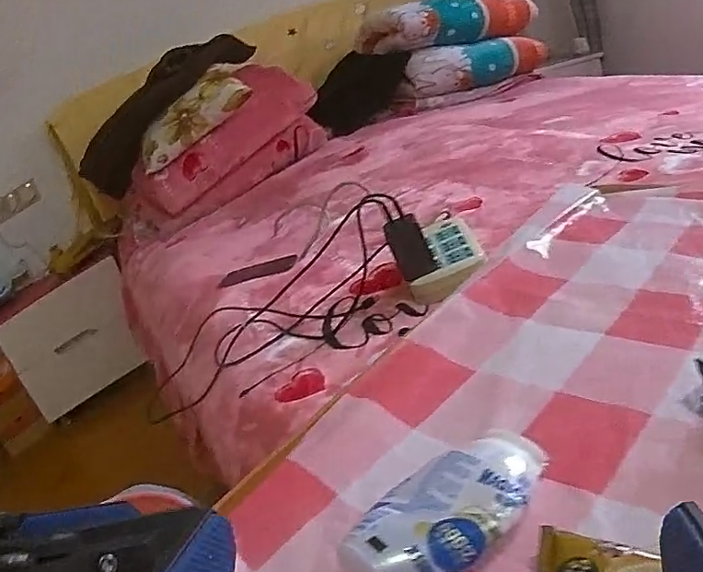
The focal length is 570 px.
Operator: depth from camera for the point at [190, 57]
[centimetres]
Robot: I'd estimate 171.8 centimetres.
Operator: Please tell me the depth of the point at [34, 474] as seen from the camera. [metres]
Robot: I'd estimate 1.606 metres.
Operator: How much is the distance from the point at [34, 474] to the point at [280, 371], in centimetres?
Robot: ~151.3 centimetres
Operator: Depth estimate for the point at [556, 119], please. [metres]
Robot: Roughly 1.318 metres from the viewpoint.
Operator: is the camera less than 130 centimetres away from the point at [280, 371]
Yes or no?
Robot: yes
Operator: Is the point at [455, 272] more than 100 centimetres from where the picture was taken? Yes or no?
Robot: no
